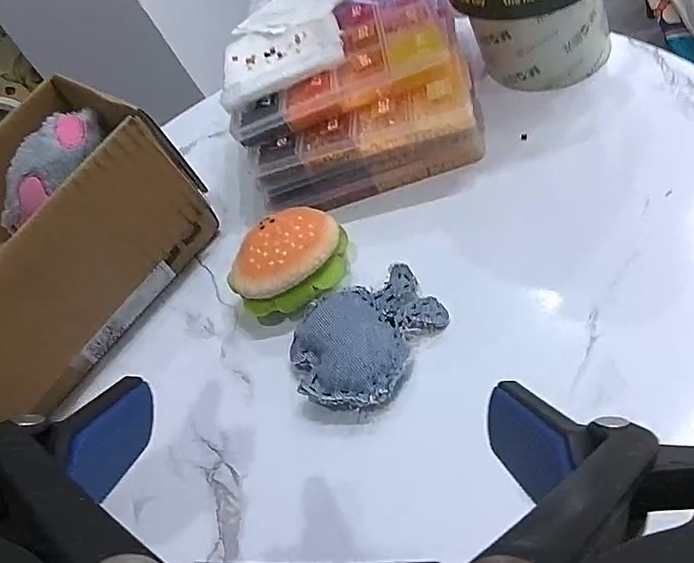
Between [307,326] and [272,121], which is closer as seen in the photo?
[307,326]

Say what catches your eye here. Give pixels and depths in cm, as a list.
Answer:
- white sheet [284,50]: 35.6 cm
- counter [684,285]: 24.4 cm

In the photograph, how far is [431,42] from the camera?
31.5cm

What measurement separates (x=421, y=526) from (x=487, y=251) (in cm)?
13.2

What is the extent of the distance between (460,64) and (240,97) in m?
0.121

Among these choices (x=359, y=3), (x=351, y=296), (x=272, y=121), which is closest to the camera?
(x=351, y=296)

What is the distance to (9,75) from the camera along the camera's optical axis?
3.233ft

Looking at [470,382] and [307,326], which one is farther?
[307,326]

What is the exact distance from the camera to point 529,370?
9.99 inches

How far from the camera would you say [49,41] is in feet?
3.020

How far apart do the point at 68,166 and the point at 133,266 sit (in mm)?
81

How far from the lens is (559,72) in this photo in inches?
13.25

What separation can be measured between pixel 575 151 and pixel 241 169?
0.218 m

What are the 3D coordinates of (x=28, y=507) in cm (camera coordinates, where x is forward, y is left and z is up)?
(6.8, 3.9, -2.9)

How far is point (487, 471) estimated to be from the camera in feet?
0.771

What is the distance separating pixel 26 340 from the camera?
309 mm

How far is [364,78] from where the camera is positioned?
324mm

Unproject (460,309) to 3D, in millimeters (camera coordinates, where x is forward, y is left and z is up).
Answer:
(286, -51, -13)
